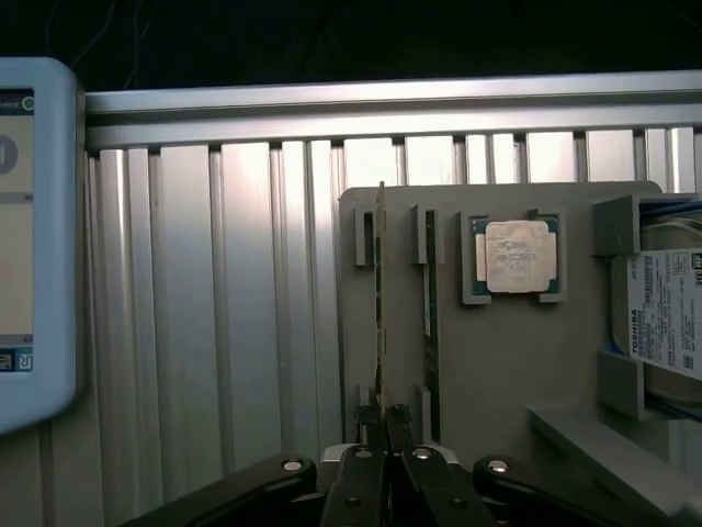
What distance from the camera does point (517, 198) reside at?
0.274 m

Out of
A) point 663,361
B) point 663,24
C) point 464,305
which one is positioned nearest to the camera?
point 663,361

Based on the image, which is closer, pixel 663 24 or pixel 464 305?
pixel 464 305

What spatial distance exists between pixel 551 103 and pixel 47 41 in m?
1.361

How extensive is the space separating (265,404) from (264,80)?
997mm

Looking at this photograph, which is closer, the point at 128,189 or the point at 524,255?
the point at 524,255

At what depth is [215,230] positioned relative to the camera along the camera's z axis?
28.4 cm

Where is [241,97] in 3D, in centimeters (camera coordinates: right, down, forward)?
(-7.0, -11.2, 28.0)

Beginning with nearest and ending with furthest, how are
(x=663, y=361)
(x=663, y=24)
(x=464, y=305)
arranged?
(x=663, y=361) → (x=464, y=305) → (x=663, y=24)

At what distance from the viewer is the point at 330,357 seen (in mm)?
280

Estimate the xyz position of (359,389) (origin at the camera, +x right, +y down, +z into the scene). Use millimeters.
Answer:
(6, 76, 275)

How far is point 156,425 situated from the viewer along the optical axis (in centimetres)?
28.0

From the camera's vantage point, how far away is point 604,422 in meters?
0.274

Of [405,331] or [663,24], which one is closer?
[405,331]

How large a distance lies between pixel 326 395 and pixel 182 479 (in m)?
0.109

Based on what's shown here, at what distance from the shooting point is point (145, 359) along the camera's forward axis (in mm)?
280

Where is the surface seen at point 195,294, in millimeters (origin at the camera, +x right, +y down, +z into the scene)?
(-100, 17, 281)

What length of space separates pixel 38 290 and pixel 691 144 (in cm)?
41.8

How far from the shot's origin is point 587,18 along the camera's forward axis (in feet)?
3.645

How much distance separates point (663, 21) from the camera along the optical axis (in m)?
1.132

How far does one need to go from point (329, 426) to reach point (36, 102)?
26.3 cm

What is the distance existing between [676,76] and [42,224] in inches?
16.09

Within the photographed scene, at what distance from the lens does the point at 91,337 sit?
0.920 feet
